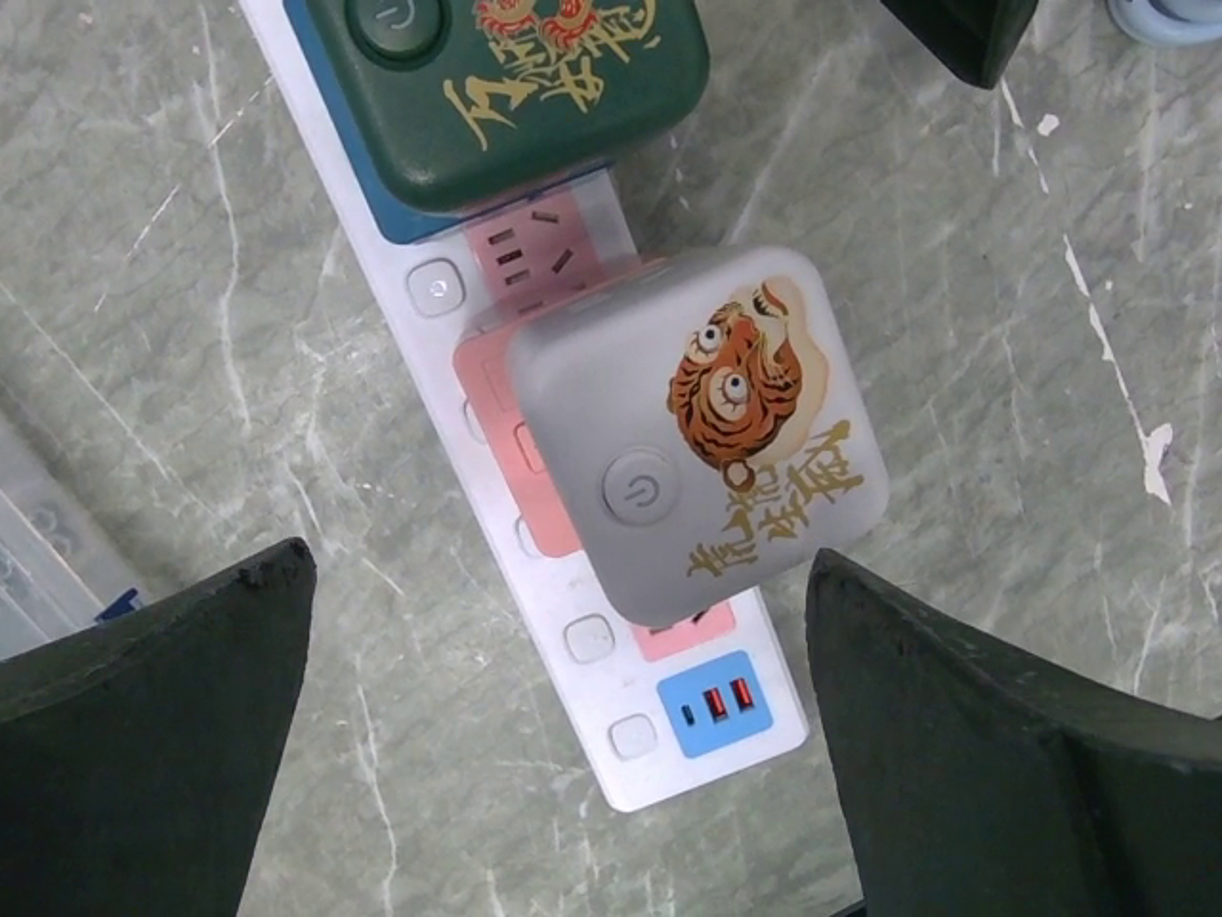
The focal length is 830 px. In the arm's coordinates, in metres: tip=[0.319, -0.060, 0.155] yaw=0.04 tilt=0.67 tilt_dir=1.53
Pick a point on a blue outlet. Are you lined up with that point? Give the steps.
Blue outlet: pixel (711, 696)
Spot straight below the gripper: (551, 420)
Offset right in the image ≈ 0.055 m
Offset up in the image ≈ -0.094 m
Image right, in the arm's axes = (cos(yaw), sin(yaw)) = (cos(0.04), sin(0.04)) = (0.999, 0.040)
Image up, in the arm's axes = (-sin(yaw), cos(yaw)) = (-0.040, 0.999)
Move = offset right × image right + offset up × image up = 0.055 × (0.999, 0.040) + (-0.094) × (-0.040, 0.999) = (0.059, -0.092) m
Target = tip + move = (0.319, -0.060) + (0.059, -0.092) = (0.378, -0.152) m
Distance to move = √(0.059² + (-0.092)²) = 0.109 m
Lined up (within 0.02 m)? 0.109 ≥ 0.02, so no
